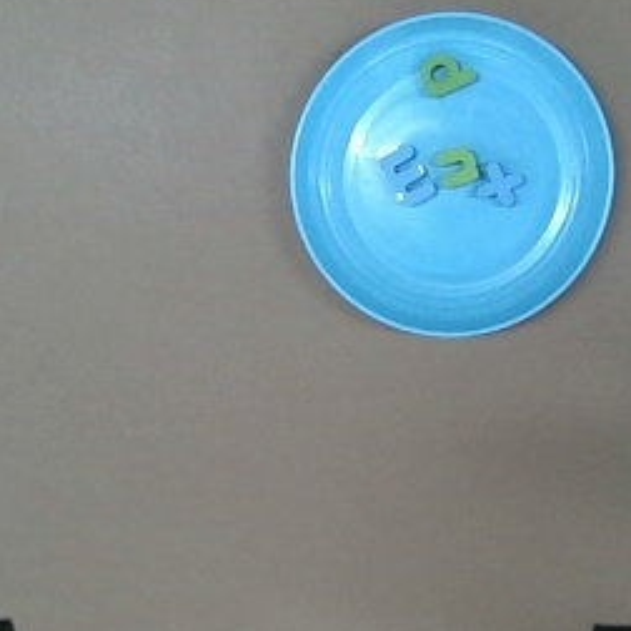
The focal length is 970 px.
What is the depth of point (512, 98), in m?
0.608
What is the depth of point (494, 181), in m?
0.615
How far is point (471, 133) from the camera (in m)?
0.613
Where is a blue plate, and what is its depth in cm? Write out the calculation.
Position in the image: (509, 264)
Opposite edges: (291, 175), (614, 175)
Size in pixels = 614 - 291 = 323 px
Actual size ≈ 20.0 cm
Distance from the camera = focal length * actual size / size in pixels = 970 * 20.0 / 323 = 60.1 cm
